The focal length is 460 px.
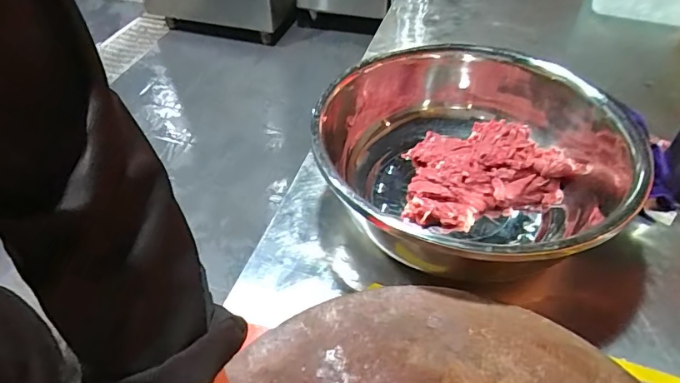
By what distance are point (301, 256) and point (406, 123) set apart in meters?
0.272

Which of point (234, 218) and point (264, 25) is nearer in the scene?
point (234, 218)

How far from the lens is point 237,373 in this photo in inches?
15.88

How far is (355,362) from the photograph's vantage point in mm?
412

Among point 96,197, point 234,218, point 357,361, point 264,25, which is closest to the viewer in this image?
point 96,197

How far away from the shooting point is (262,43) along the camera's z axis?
2.433 m

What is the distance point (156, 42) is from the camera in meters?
2.484

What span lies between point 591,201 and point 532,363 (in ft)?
1.103

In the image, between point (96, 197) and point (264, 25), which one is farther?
point (264, 25)

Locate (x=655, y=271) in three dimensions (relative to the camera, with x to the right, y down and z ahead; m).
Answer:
(0.386, 0.097, 0.569)

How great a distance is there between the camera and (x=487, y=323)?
43.6 centimetres

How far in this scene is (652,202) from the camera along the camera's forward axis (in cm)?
63.1

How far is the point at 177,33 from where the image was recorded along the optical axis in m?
2.466

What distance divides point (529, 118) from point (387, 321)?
1.367 feet

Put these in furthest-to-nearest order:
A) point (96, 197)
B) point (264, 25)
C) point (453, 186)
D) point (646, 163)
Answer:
point (264, 25)
point (453, 186)
point (646, 163)
point (96, 197)

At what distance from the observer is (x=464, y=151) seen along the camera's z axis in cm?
69.3

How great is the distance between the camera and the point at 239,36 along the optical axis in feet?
7.954

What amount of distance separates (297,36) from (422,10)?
63.11 inches

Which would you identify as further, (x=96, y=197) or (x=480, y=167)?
(x=480, y=167)

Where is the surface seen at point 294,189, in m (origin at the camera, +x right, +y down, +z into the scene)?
(-0.067, -0.003, 0.686)

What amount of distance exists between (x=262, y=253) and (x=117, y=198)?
333 mm

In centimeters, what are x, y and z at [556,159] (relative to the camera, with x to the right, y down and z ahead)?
(29.7, -4.4, 63.8)

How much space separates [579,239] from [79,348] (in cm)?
42.3
